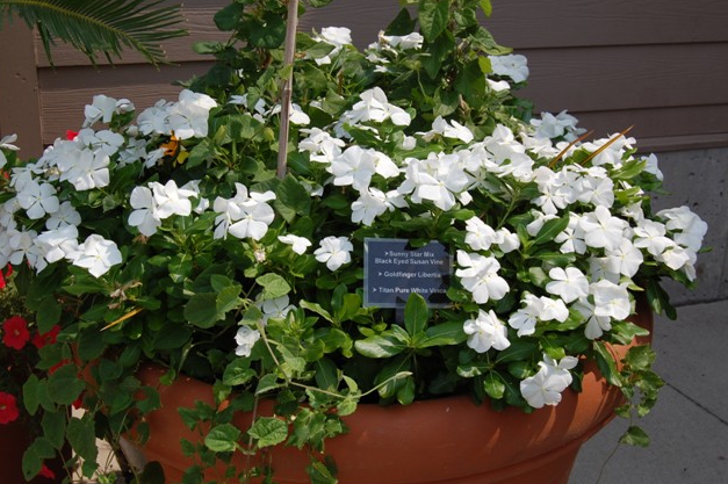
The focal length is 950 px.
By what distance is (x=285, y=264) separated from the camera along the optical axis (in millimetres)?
1557

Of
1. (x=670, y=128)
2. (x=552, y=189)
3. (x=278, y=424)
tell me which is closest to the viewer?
(x=278, y=424)

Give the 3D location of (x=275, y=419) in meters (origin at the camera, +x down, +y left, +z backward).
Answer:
(0.26, 0.13, -1.38)

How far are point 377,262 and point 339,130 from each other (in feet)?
1.29

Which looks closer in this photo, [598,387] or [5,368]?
[598,387]

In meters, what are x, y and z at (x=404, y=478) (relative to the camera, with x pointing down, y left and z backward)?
(0.36, -0.06, -1.46)

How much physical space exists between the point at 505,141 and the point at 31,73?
58.6 inches

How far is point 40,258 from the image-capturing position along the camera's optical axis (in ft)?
5.36

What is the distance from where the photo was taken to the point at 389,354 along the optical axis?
4.82ft

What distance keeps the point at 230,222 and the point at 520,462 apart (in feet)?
2.02

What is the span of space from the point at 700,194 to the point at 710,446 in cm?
116

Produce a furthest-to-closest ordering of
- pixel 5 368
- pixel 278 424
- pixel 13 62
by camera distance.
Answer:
pixel 13 62 > pixel 5 368 > pixel 278 424

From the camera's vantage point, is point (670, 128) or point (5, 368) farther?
point (670, 128)

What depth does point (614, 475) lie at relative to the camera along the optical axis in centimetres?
258

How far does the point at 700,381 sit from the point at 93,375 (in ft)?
7.17

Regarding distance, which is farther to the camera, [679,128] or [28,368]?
[679,128]

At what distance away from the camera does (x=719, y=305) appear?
145 inches

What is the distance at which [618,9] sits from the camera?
3.25 m

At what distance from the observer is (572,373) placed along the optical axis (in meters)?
1.57

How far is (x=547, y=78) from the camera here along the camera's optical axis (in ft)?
10.6

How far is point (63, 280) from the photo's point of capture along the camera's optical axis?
1645mm

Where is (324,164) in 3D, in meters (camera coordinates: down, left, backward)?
(-0.14, 0.07, -1.69)

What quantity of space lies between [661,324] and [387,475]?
2273 millimetres
